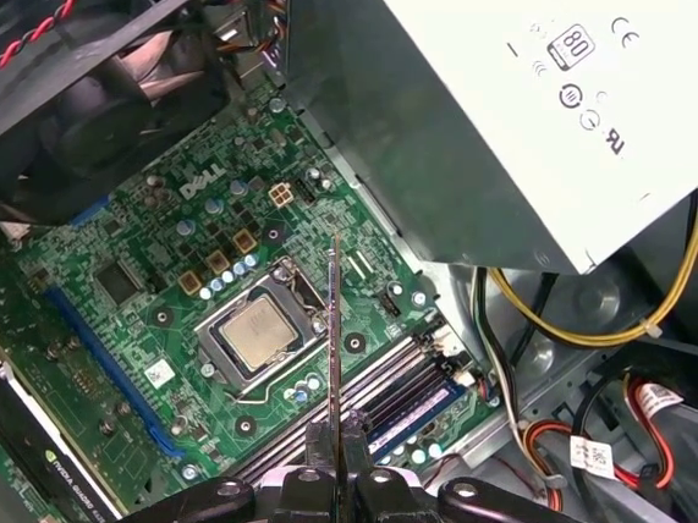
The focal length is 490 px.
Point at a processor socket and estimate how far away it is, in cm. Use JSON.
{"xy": [262, 331], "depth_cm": 26.1}
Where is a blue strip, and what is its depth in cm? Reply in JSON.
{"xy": [55, 295], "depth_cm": 25.3}
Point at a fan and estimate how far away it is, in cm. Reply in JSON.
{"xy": [106, 91], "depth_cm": 14.9}
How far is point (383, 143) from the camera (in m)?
0.20
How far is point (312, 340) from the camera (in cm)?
26.4
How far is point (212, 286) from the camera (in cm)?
25.7
